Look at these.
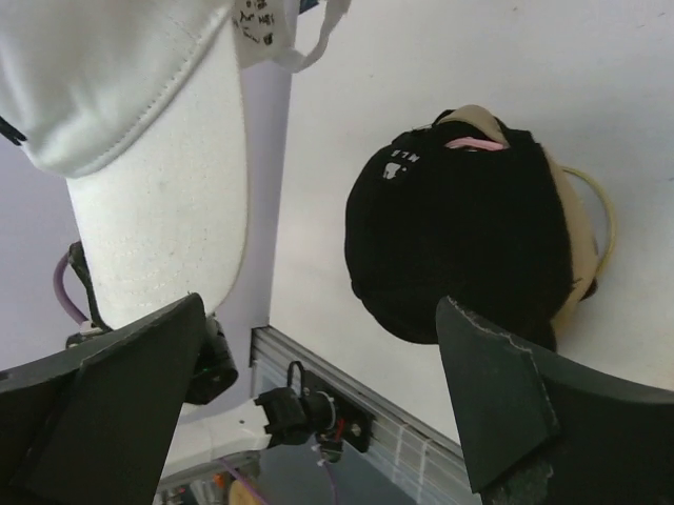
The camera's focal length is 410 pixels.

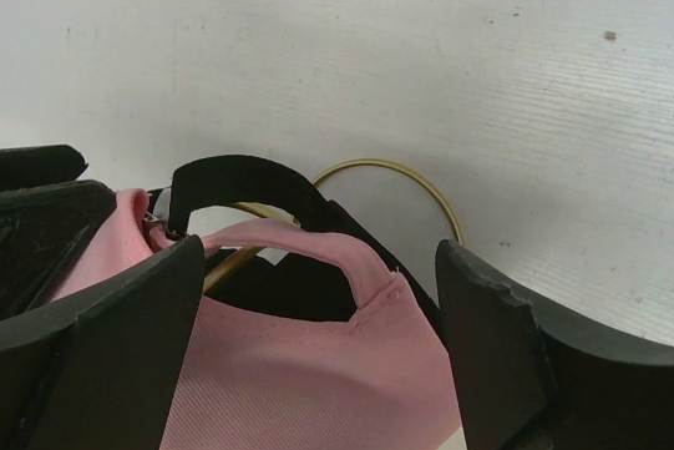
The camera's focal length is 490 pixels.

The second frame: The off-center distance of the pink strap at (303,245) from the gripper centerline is 5 mm left.
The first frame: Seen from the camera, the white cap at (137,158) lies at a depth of 164 mm.
